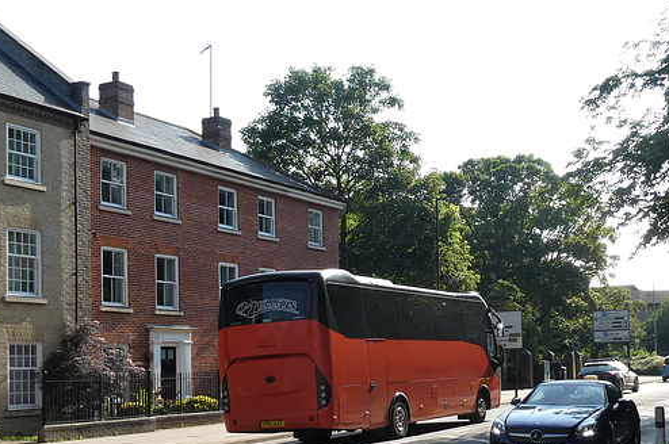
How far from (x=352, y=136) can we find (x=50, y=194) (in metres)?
29.1

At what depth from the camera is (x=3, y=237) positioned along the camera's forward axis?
81.6 feet

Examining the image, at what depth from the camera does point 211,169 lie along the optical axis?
1309 inches

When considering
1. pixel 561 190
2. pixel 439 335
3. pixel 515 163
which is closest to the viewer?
pixel 439 335

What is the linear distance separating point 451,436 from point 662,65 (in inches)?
608

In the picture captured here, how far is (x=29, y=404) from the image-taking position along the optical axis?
24930mm

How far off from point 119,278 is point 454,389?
11.7 meters

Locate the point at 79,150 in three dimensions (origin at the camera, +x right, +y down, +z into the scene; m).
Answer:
(-7.51, -2.09, 27.67)

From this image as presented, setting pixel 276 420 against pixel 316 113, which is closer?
pixel 276 420

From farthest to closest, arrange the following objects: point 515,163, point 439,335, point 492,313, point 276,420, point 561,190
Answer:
point 515,163 → point 561,190 → point 492,313 → point 439,335 → point 276,420

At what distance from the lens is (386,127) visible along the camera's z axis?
54.1 m

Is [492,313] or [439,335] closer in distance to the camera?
[439,335]

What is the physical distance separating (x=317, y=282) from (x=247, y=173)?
57.7ft

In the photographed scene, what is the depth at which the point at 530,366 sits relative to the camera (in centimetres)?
5280

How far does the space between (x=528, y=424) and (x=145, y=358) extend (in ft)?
59.6

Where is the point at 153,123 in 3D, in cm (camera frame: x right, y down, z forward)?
(-696, -378, 3623)

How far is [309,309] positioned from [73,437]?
788cm

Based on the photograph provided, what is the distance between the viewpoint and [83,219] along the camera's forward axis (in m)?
27.7

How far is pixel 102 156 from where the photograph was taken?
29.1m

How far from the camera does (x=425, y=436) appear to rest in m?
20.6

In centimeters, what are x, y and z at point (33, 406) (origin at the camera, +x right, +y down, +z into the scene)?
(-801, 492, 2490)

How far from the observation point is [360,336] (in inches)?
754

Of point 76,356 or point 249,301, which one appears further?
point 76,356
